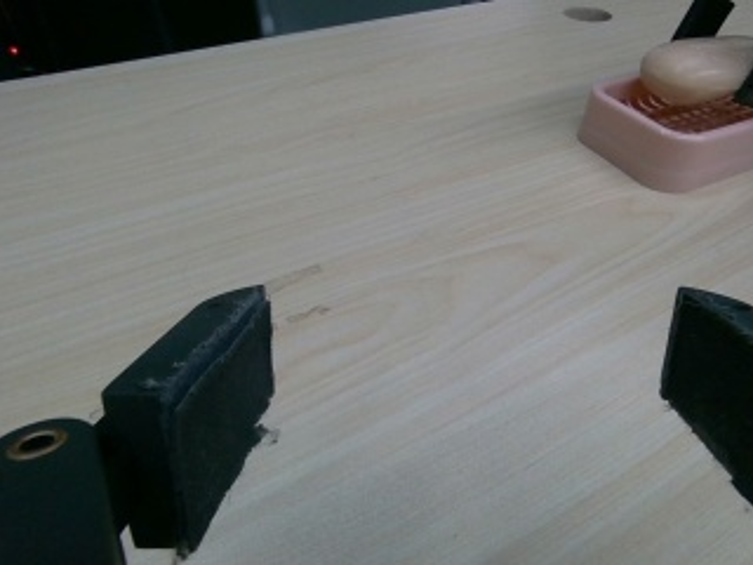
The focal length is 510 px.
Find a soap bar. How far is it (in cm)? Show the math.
Location: (702, 64)
Edge pixels: (703, 39), (707, 100)
Size in pixels = √((707 - 703)² + (100 - 39)²) = 61 px
True size ≈ 3.6 cm
Depth = focal length × true size / size in pixels = 510 × 3.6 / 61 = 30.1 cm
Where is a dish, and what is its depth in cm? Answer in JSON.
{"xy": [678, 147], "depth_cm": 28.0}
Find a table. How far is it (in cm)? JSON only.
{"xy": [396, 236], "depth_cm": 26.4}
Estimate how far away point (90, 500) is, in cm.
5.1
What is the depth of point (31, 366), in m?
0.203
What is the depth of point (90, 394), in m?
0.195
